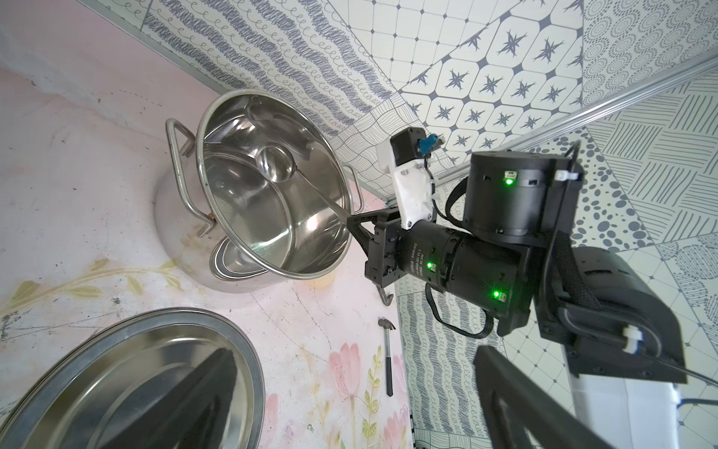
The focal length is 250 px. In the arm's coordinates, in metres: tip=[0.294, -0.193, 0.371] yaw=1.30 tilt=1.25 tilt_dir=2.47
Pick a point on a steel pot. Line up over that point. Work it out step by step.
Steel pot: at (252, 231)
Going straight down, the gripper lands at: (120, 389)
Offset right in the picture ≈ 0.102 m
Offset up in the picture ≈ 0.239 m
Picture right, in the arm's axes = (cos(yaw), sin(yaw)) = (cos(1.30), sin(1.30)) = (0.267, 0.964)
Picture up, in the arm's axes = (-sin(yaw), cos(yaw)) = (-0.964, 0.267)
Move = offset right * picture right + offset up * picture up = 0.102 * (0.267, 0.964) + 0.239 * (-0.964, 0.267) = (-0.203, 0.162) m
Goal = tip + move = (0.294, -0.193) + (-0.203, 0.162) = (0.091, -0.031) m
Distance to move = sqrt((-0.203)^2 + 0.162^2) = 0.260 m
Lined up before the move (within 0.02 m)? 0.260 >= 0.02, so no
